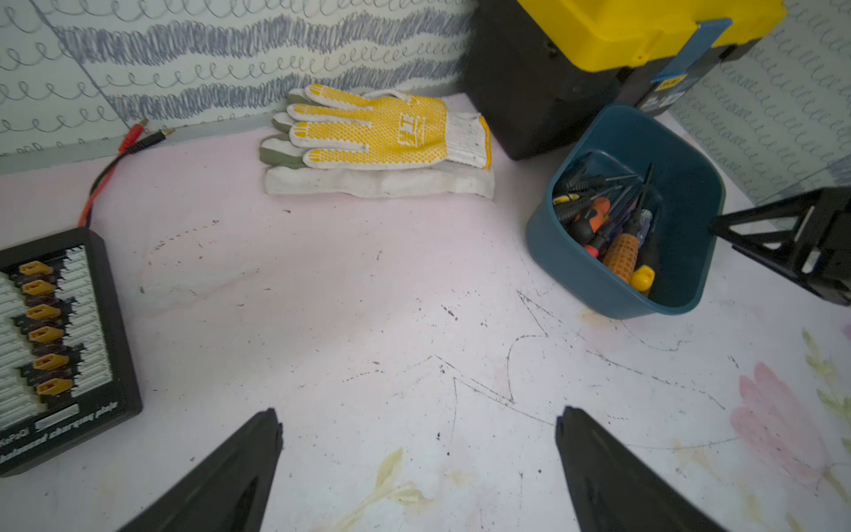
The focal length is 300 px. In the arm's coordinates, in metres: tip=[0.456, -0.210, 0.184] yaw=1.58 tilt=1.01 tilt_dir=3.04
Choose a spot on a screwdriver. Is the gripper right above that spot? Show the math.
Screwdriver: at (622, 256)
Where the gripper would land: (385, 439)
Error right in the picture ~ 0.263 m
Error up in the picture ~ 0.175 m
Picture right, in the arm's axes = (cos(yaw), sin(yaw)) = (cos(1.58), sin(1.58)) = (-0.009, 1.000)
Picture up, in the arm's axes = (-sin(yaw), cos(yaw)) = (-1.000, -0.009)
Move = error right * picture right + error up * picture up = 0.263 * (-0.009, 1.000) + 0.175 * (-1.000, -0.009) = (-0.177, 0.261) m
New position = tip + move = (0.456, -0.210) + (-0.177, 0.261) = (0.279, 0.051) m
Distance to move = sqrt((-0.177)**2 + 0.261**2) = 0.315 m
Lined up (within 0.02 m)? 0.315 >= 0.02, so no
